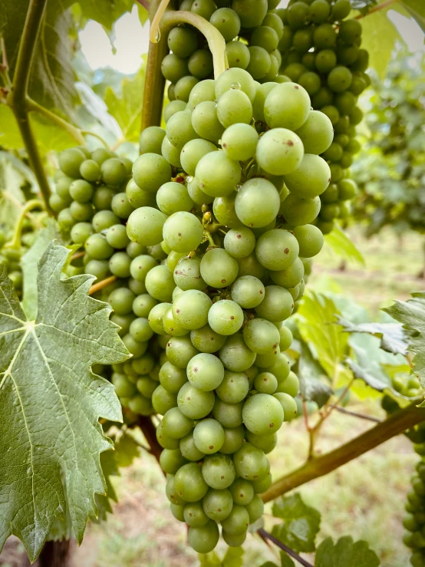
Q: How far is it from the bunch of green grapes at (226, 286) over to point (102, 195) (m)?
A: approximately 0.095m
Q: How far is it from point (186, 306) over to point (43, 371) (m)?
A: approximately 0.074m
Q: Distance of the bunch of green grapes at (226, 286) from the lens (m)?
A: approximately 0.195m
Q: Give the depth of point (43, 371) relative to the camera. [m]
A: approximately 0.224m
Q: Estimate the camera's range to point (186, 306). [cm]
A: approximately 18.7cm
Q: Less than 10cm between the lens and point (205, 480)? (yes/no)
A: no
